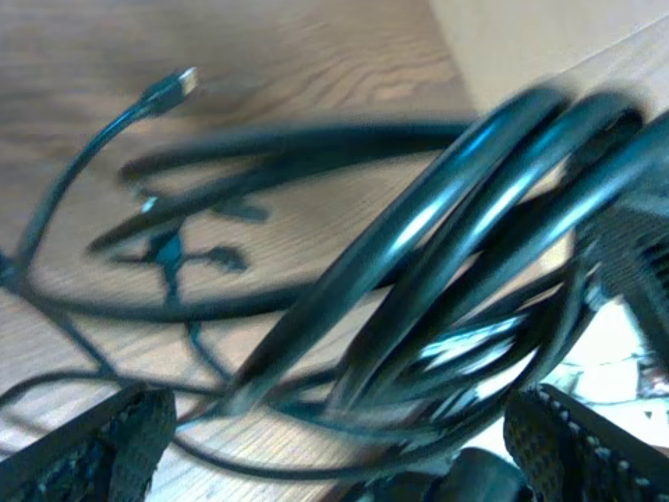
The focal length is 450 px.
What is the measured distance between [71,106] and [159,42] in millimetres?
119

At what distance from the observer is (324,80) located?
590 millimetres

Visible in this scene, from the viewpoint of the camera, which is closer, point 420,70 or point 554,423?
point 554,423

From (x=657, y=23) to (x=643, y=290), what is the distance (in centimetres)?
73.7

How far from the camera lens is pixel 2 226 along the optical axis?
1.073ft

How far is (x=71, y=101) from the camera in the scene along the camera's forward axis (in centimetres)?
38.0

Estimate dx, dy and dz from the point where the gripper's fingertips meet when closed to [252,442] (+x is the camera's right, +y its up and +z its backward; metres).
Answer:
(-0.074, -0.138, -0.311)

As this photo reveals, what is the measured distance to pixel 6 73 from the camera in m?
0.353

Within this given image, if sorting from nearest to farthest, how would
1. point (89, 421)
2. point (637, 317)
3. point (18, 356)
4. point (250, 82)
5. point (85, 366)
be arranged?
point (89, 421) → point (637, 317) → point (18, 356) → point (85, 366) → point (250, 82)

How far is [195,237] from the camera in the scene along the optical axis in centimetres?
42.0

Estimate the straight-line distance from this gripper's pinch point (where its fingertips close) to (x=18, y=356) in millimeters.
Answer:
313

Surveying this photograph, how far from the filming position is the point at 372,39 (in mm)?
684

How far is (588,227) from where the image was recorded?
11.4cm

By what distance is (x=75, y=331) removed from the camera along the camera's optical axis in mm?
340

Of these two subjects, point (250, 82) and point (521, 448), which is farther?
point (250, 82)

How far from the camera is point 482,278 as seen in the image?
86mm

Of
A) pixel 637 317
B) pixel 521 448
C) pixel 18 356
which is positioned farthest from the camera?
pixel 18 356

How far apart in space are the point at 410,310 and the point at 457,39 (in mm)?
876

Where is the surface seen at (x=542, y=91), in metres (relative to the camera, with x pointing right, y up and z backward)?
(0.038, 0.029, -0.082)

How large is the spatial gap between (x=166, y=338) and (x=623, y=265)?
348 millimetres

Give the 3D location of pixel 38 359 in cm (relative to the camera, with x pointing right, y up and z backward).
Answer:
(-20.9, -7.6, -32.1)

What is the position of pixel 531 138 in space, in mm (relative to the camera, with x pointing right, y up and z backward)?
(35, 20, -80)

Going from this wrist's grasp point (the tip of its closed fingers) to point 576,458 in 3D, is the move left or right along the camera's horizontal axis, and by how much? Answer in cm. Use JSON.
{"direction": "right", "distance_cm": 4.2}

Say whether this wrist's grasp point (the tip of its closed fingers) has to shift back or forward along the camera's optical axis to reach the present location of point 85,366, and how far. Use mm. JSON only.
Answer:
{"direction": "forward", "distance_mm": 243}

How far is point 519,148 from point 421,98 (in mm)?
700

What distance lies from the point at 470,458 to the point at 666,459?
351 mm

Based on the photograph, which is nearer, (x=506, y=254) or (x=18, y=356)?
(x=506, y=254)
